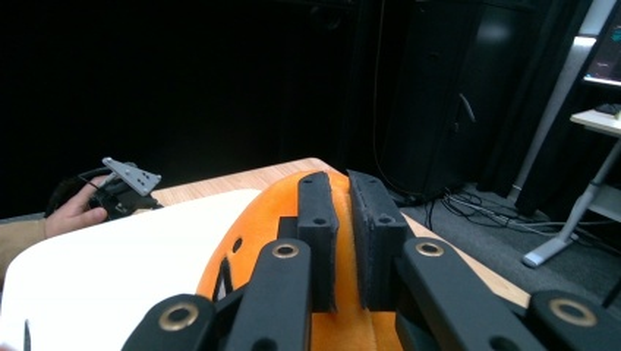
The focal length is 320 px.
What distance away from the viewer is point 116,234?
341mm

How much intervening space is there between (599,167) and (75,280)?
2.26 metres

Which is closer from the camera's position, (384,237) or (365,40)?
(384,237)

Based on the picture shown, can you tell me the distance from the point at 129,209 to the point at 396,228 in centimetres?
49.4

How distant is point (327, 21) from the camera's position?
1698 mm

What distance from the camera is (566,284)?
146.5 centimetres

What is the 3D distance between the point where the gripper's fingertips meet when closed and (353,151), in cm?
194.9

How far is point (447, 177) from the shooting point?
1.95m

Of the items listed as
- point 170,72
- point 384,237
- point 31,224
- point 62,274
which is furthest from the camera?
point 170,72

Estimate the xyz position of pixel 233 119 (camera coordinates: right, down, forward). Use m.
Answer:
(-0.384, -0.282, 1.603)

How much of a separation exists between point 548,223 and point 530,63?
36.79 inches

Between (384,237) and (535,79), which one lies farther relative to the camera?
(535,79)

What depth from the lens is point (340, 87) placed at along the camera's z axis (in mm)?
1864

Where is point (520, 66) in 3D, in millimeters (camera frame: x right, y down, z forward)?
(1269, -655, 1903)

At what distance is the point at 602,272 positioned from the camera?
5.139ft

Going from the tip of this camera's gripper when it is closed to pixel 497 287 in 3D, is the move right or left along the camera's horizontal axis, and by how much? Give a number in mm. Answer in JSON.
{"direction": "right", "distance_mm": 287}

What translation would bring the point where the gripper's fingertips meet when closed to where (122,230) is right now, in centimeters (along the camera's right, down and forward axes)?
(-21.2, 5.3, 23.0)

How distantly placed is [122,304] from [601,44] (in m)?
2.25

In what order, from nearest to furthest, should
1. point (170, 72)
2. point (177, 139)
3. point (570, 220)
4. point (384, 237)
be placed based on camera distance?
1. point (384, 237)
2. point (170, 72)
3. point (177, 139)
4. point (570, 220)

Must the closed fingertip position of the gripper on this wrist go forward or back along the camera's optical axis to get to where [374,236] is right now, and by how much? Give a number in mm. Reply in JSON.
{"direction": "back", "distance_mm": 36}

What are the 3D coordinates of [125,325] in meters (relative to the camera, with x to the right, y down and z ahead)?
(-0.209, 0.171, 0.358)

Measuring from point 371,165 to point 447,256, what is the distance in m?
2.06

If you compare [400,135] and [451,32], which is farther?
[400,135]

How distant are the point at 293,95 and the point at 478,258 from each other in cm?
126.5

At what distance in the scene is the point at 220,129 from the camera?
158.5 centimetres

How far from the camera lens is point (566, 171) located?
5.908 ft

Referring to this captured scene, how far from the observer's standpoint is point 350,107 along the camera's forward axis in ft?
6.16
